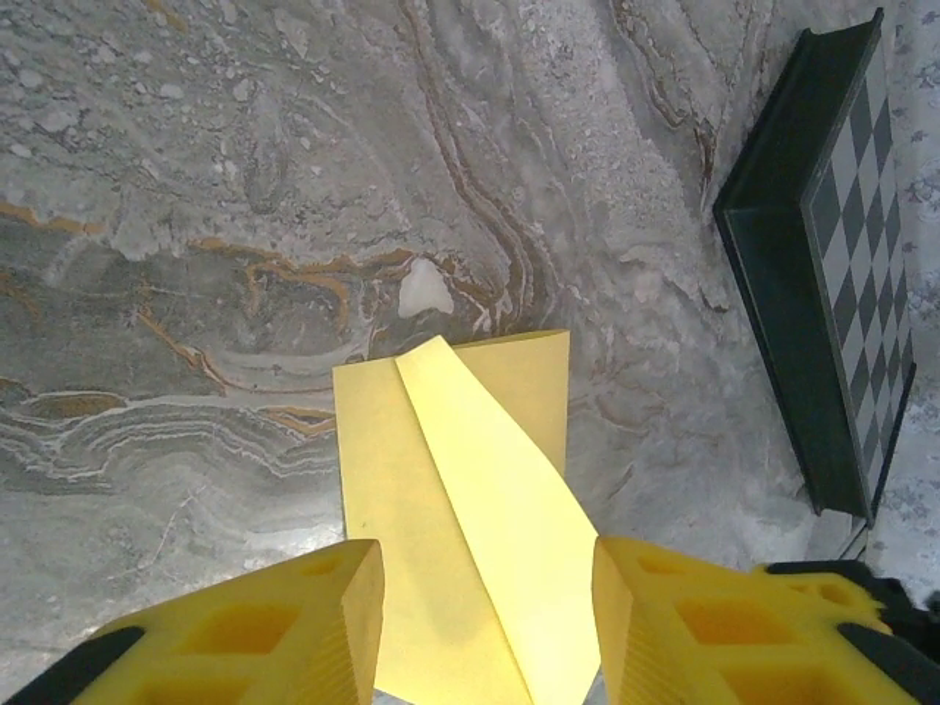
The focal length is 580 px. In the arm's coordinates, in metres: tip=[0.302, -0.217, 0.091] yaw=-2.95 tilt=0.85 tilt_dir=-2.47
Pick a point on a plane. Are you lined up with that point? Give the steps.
Plane: at (456, 500)
Where the gripper would land if lowered vertically: (273, 470)
Gap right in the picture: about 0.061 m
Gap up in the picture: about -0.022 m
Picture right, in the arm's axes = (cos(yaw), sin(yaw)) = (cos(-2.95), sin(-2.95)) = (-0.982, -0.190)
Picture up, in the arm's axes = (-sin(yaw), cos(yaw)) = (0.190, -0.982)
Move = gap right * picture right + gap up * picture up = 0.061 * (-0.982, -0.190) + (-0.022) * (0.190, -0.982) = (-0.064, 0.010) m
New position = tip + move = (0.302, -0.217) + (-0.064, 0.010) = (0.238, -0.207) m
Length of the move = sqrt((-0.064)^2 + 0.010^2) = 0.065 m
Lined up (within 0.02 m)? 0.065 >= 0.02, so no
